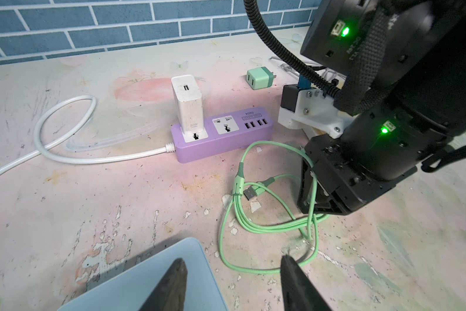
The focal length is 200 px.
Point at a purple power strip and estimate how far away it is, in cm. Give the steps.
Location: (253, 122)
Endpoints: (219, 115), (227, 151)
Span in the image = √((227 - 219)² + (151 - 115)²) = 37 px
Physical span ≈ 5.5 cm
Distance = focal length × physical span / span in the image = 200 × 5.5 / 37 = 29.7 cm
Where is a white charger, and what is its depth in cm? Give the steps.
Location: (187, 93)
Endpoints: (177, 110), (202, 105)
Span in the image = √((202 - 177)² + (110 - 105)²) = 25 px
Physical span ≈ 3.3 cm
Distance = focal length × physical span / span in the image = 200 × 3.3 / 25 = 26.4 cm
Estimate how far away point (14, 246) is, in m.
0.202
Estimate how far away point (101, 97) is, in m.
0.357
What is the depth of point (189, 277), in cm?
17.3
